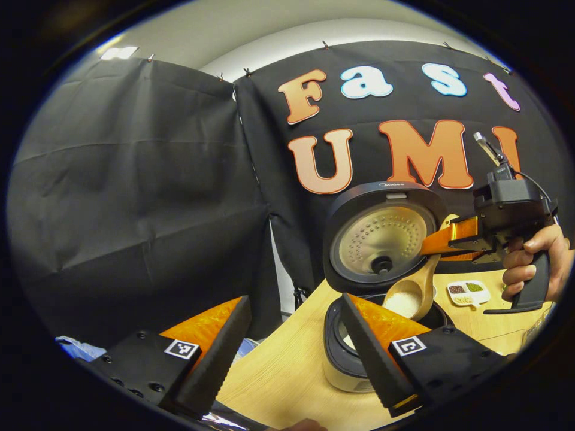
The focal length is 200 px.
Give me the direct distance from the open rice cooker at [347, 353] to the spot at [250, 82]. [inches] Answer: 56.0 inches
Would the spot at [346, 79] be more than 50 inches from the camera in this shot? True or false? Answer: false
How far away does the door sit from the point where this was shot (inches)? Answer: not visible
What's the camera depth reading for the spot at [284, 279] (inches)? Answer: 46.3 inches
